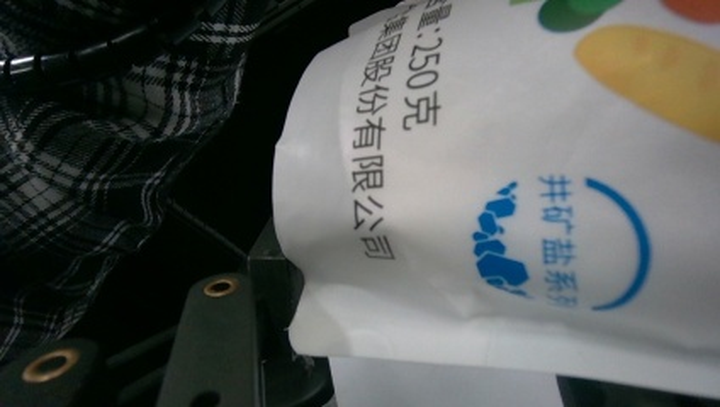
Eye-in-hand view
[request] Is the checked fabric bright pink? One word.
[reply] No
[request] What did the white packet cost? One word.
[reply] Unknown
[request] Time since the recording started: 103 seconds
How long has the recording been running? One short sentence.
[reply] It has been running for 103 seconds.
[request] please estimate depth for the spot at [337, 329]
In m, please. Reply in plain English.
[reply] The camera is 0.081 meters from the spot at [337, 329].
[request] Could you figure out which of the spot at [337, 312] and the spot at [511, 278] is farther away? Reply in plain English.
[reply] The spot at [337, 312] is the more distant one.
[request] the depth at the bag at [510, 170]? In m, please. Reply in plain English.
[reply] That's 0.059 meters.
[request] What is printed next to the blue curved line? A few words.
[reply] Blue Chinese characters
